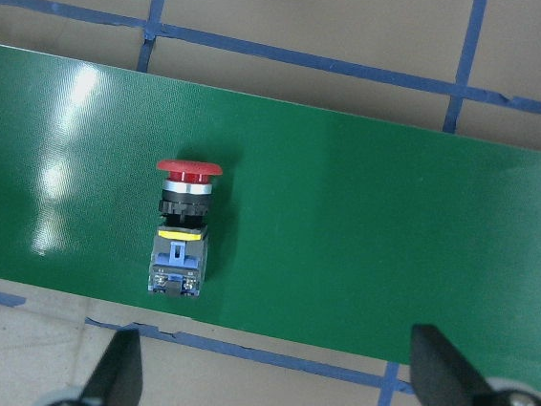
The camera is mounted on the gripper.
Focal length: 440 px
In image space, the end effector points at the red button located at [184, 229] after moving up.
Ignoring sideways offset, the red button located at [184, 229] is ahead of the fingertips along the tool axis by 110 millimetres.
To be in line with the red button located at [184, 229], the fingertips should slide 46 millimetres to the left.
